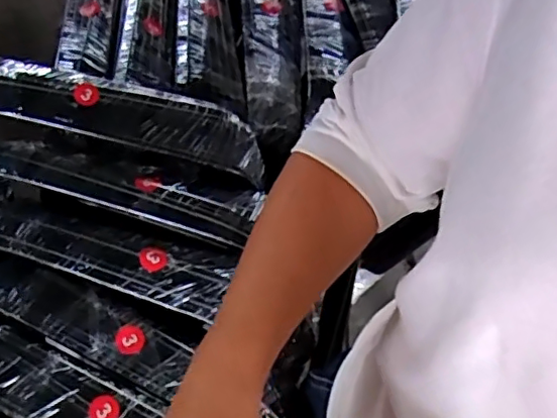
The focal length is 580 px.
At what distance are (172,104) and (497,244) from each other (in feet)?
1.405

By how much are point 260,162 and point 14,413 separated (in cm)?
33.4

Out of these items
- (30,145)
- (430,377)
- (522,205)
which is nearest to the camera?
(522,205)

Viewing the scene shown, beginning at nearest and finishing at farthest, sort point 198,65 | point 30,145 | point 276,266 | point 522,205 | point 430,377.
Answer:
point 522,205 < point 430,377 < point 276,266 < point 30,145 < point 198,65

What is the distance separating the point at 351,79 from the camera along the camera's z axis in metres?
0.383

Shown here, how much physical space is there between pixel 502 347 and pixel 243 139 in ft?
1.359

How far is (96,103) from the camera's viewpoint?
55.4 centimetres

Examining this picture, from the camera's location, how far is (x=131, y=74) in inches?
24.47

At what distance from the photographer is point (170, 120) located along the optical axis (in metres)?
0.574

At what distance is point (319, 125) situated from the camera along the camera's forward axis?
1.261 ft

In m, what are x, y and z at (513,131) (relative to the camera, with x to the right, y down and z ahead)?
(0.074, -0.025, 0.215)

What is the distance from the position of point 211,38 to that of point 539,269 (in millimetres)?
550

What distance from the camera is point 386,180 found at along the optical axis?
366 millimetres

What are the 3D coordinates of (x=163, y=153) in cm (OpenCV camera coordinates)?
(-11.4, -5.4, 56.1)

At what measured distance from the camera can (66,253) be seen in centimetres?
50.7

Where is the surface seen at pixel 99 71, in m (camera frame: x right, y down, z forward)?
(-0.198, -0.152, 0.617)

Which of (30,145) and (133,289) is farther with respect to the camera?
(30,145)

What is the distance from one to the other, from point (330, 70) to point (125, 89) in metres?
0.230

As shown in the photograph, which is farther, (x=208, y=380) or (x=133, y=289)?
(x=133, y=289)

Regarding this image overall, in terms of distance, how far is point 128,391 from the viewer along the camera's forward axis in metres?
0.457

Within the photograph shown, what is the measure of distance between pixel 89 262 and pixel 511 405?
0.377 m

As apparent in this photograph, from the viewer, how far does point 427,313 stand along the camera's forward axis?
266 mm

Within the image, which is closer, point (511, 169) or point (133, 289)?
point (511, 169)
